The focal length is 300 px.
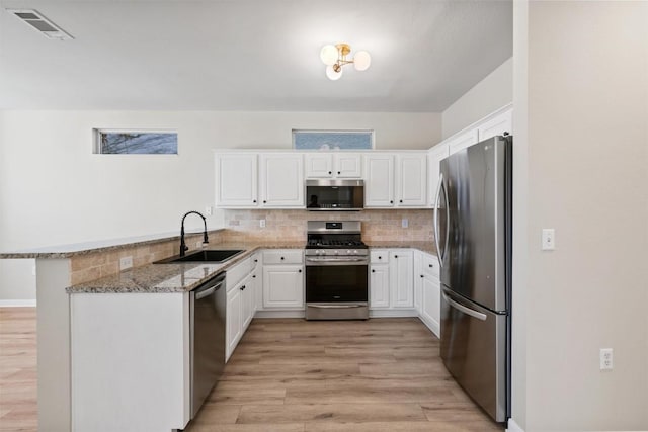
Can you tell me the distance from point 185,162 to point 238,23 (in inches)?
98.3

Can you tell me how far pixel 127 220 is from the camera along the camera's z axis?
4.23 meters

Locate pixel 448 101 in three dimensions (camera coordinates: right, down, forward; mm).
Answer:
(1611, -1486, 3881)

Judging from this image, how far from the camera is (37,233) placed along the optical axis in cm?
415

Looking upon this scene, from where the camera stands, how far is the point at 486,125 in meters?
2.40

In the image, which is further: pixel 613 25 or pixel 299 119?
pixel 299 119

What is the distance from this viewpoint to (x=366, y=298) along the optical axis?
3.60 meters

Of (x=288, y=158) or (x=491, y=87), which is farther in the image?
(x=288, y=158)

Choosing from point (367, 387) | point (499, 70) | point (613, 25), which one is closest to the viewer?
point (613, 25)

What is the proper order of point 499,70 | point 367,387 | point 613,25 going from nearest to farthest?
point 613,25 < point 367,387 < point 499,70

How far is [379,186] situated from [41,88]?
4157 millimetres

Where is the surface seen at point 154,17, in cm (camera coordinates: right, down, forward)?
(-124, -145, 219)

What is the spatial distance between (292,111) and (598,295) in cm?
378

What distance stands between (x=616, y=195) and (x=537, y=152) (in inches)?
19.8

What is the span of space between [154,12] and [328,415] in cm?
301

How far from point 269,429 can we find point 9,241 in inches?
187

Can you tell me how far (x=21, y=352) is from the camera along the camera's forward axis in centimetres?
276

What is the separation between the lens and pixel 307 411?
1957mm

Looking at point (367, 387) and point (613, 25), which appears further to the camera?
point (367, 387)

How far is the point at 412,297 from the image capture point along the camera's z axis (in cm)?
365

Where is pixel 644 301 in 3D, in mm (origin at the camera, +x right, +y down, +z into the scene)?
(1773, 476, 1653)

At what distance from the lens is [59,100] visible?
3807mm

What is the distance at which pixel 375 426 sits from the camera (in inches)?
71.6
